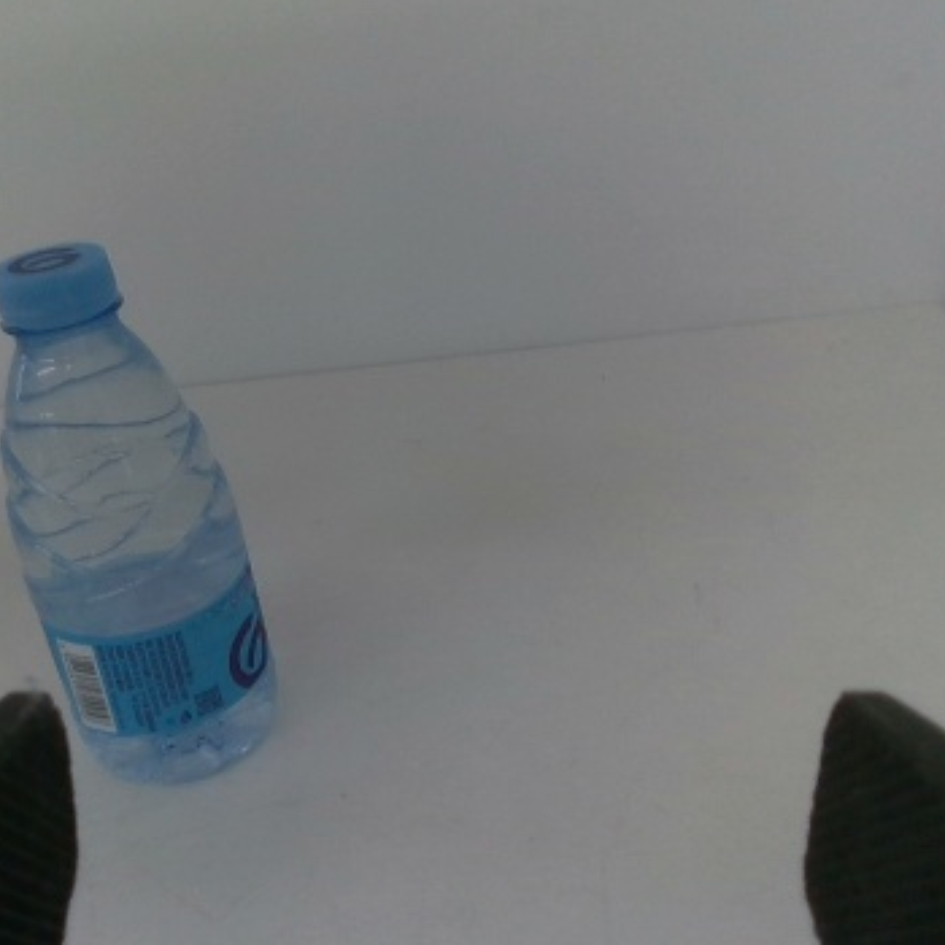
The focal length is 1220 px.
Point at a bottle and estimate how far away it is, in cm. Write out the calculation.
Location: (122, 517)
Endpoints: (44, 248), (199, 777)
Size in the image = √((199 - 44)² + (777 - 248)²) = 551 px
True size ≈ 16.7 cm
Distance from the camera = focal length × true size / size in the image = 1220 × 16.7 / 551 = 37.0 cm
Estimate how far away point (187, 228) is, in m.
0.621
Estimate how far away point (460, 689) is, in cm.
40.9
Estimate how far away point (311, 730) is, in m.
0.400
